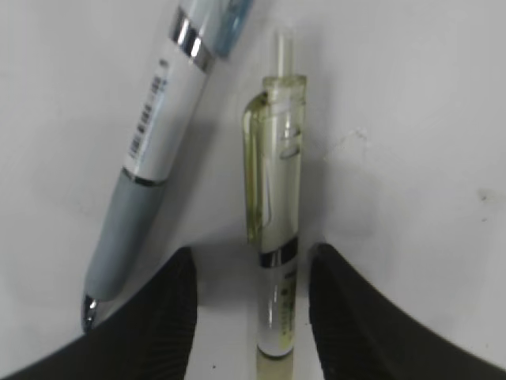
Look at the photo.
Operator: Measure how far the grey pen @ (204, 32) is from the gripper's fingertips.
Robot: 2.7 inches
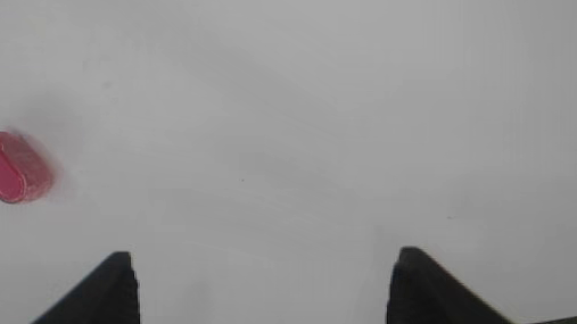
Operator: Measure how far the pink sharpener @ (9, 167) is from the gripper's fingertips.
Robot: 8.3 inches
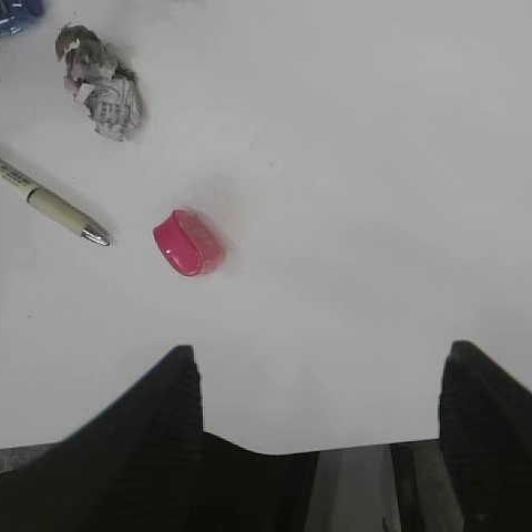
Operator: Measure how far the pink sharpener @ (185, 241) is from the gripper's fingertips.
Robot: 7.6 inches
